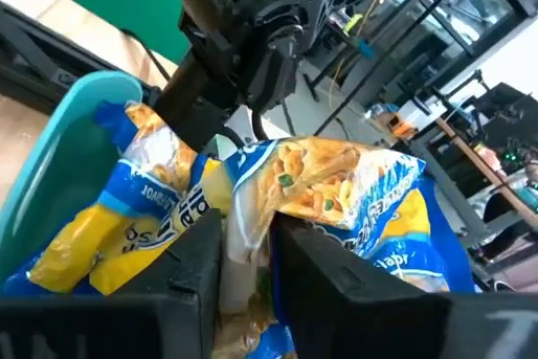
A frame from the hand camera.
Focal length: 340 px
Query: tool tip to the blue-and-yellow packet at pixel <349, 203>, distance please
In centimetres, please. Return JSON.
Result: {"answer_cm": 3.0}
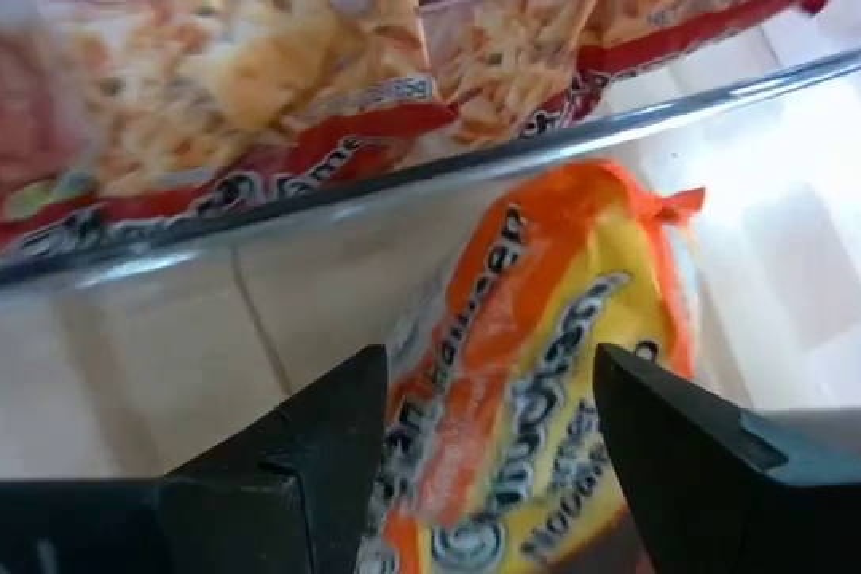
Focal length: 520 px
Query: tool tip to the orange packet at pixel <538, 351>, distance please
In centimetres, please. Return JSON.
Result: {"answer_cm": 0.8}
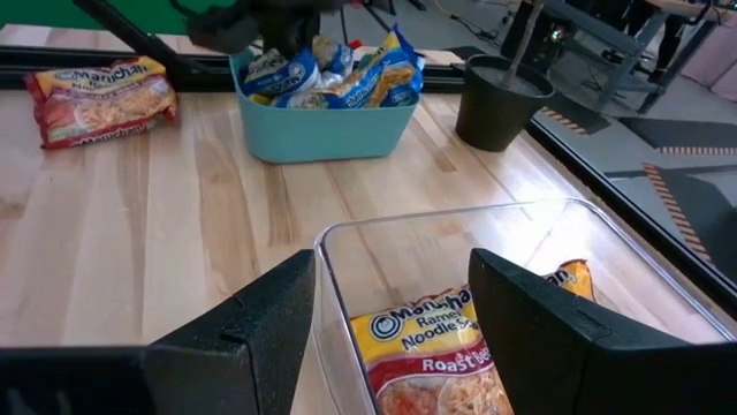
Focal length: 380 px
Query: tool tip to the teal bin at pixel <323, 121>, distance please
In centimetres, please. Return JSON.
Result: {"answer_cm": 29.8}
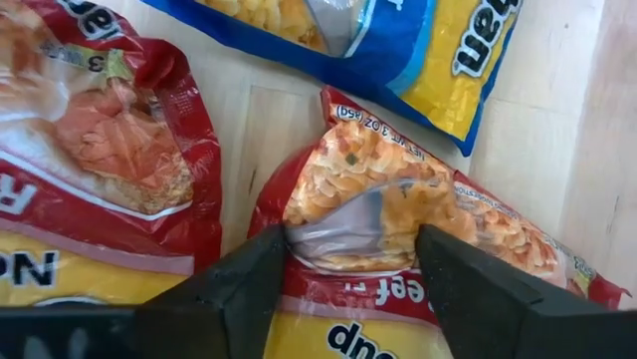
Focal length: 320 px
Query: tool tip to the maroon-edged packet at pixel <399, 215>, distance please
In centimetres, please. Return JSON.
Result: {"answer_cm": 2.2}
